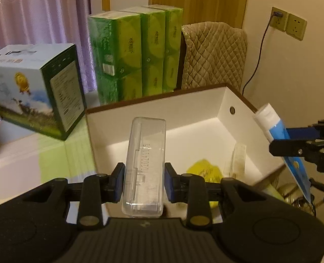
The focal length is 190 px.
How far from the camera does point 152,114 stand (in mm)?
414

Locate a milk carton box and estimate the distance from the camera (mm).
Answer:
(33, 92), 325 mm

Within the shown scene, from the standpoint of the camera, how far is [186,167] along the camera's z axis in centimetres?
40.7

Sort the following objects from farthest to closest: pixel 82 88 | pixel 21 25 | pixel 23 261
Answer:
pixel 21 25
pixel 82 88
pixel 23 261

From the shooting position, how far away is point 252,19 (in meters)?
0.679

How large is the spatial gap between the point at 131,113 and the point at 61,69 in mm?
178

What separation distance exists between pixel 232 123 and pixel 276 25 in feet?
1.716

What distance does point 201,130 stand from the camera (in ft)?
1.610

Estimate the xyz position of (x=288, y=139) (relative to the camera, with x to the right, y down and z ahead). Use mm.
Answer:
(131, 10, 163)

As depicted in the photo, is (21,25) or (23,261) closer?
(23,261)

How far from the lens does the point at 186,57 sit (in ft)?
1.979

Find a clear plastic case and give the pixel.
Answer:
(145, 163)

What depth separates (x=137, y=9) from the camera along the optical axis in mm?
375

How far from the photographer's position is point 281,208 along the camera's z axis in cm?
6.3

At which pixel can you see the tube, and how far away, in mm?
(276, 133), 181 mm

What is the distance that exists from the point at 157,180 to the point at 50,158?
35.7 centimetres

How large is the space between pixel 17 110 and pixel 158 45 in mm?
404

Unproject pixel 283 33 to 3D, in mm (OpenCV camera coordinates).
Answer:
(516, -390, 585)

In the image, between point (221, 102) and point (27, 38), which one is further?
point (27, 38)

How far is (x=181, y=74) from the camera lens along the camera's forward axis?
2.128 feet
